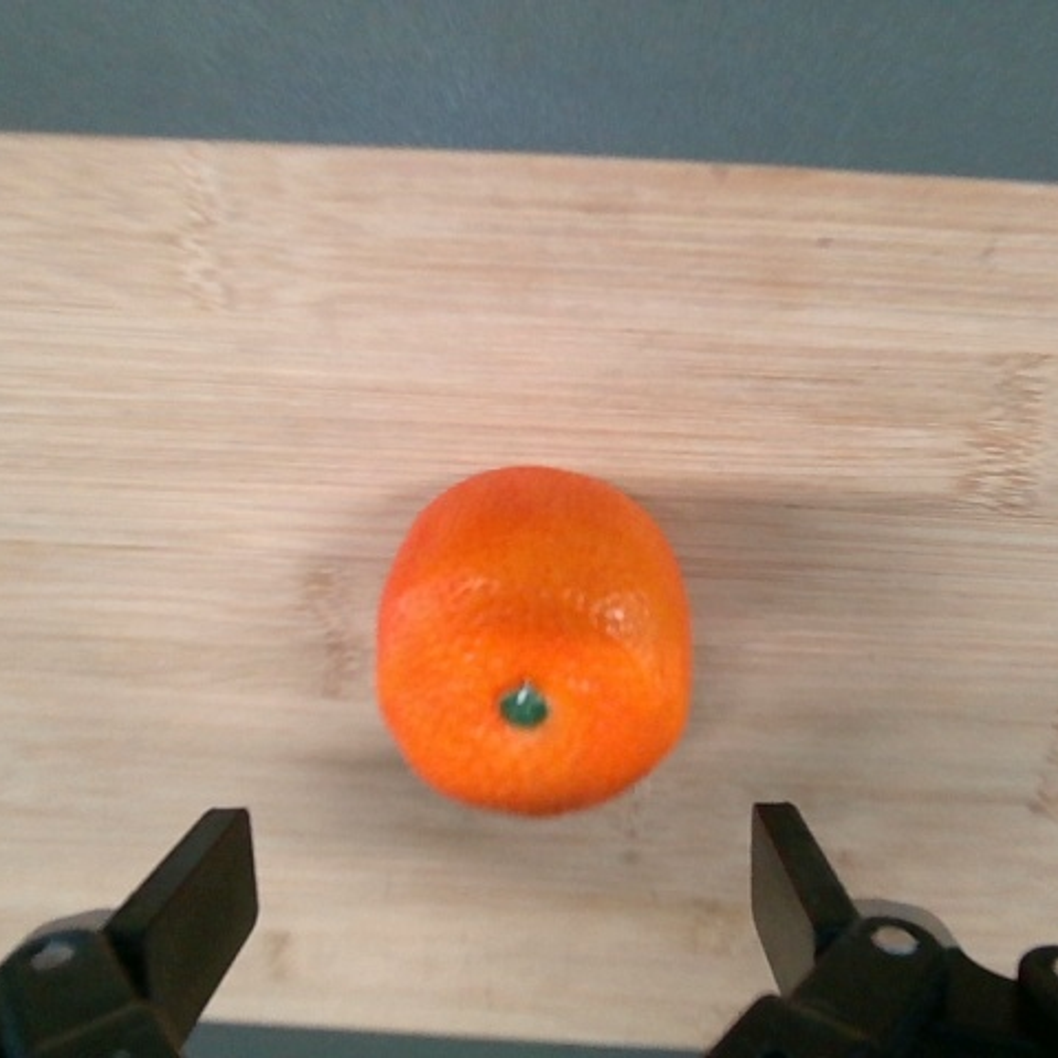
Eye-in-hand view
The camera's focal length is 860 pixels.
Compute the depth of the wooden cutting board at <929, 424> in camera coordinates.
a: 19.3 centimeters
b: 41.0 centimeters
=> a
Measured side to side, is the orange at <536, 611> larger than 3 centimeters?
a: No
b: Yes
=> b
